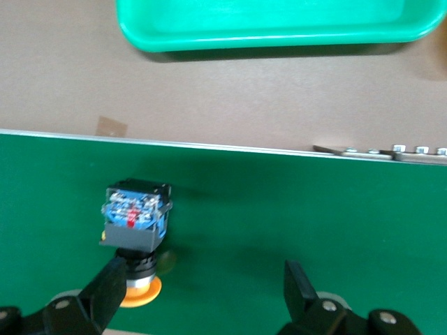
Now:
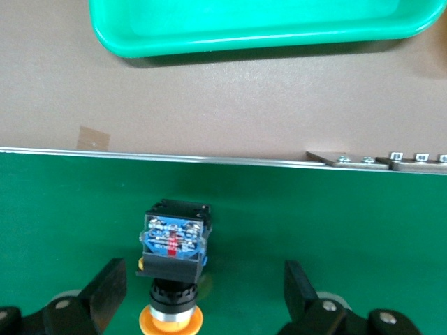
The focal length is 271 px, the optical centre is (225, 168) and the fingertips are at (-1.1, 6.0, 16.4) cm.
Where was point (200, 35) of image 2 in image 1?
[217, 33]
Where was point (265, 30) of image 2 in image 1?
[279, 30]
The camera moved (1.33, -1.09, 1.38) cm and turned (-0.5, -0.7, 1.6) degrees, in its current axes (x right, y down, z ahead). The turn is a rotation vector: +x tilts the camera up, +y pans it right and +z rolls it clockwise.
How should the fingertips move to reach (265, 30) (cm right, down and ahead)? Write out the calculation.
Match in image 1: (279, 30)
Lens distortion: small
Without the rotation = (279, 30) rotated by (0.5, 0.7, -1.6) degrees = (279, 25)
Disparity in x = 279 - 265 = 14 px
Pixels from centre = 279 - 225 = 54 px
Depth = (focal length * move right - pixels from centre * move ahead) / disparity = (271 * 1.33 - 54 * 1.38) / 14 = (360.43 - 74.52) / 14 = 285.91 / 14 = 20.4 cm
Right of the camera = (x - centre x) * depth / focal length = (265 - 225) * 20.4 / 271 = 3.0 cm
Down from the camera = (y - centre y) * depth / focal length = (30 - 168) * 20.4 / 271 = -10.4 cm
From the fingertips = (right, down, depth) - fingertips = (3.0, -10.4, 20.4) - (-1.1, 6.0, 16.4) = (4.1, -16.4, 4.0) cm
Between the fingers? no
